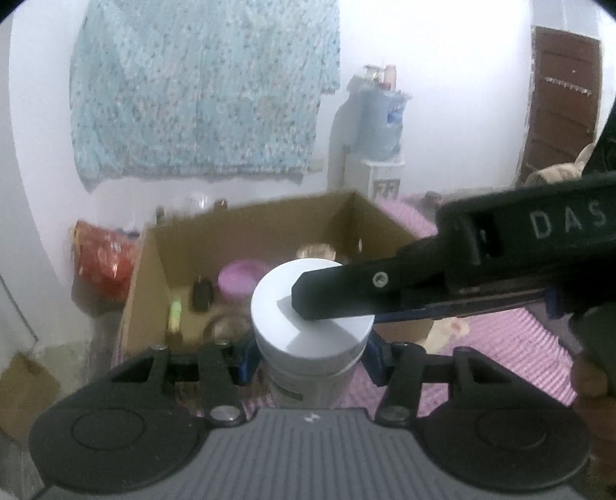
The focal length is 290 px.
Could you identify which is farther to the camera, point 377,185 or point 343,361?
point 377,185

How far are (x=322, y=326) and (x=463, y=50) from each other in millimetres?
2222

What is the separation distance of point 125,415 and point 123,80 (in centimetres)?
142.6

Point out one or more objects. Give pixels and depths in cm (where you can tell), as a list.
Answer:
- brown door (558, 100)
- red bag (102, 265): 79.9 cm
- purple checked cloth (520, 346): 25.6 cm
- water dispenser (379, 127)
- white plastic jar (308, 331): 10.3 cm
- open cardboard box (250, 219): 38.7 cm

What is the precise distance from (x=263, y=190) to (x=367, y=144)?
0.600 metres

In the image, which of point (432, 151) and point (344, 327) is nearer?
point (344, 327)

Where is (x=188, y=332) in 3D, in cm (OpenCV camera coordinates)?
(-14.9, 8.5, 32.4)

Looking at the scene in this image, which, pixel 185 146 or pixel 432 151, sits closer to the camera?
pixel 185 146

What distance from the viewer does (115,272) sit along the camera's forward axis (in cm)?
84.3

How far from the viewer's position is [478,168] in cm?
193.3

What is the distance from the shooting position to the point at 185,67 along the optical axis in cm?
97.4

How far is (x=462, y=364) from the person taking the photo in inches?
3.09

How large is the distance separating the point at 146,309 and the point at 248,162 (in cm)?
122.8

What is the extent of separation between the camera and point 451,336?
28.7 cm

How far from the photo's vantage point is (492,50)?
1.396 m

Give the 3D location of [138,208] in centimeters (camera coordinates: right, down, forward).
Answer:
(-86.0, -27.6, 124.1)

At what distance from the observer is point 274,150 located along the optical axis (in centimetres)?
136.1

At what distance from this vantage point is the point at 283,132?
132.6cm
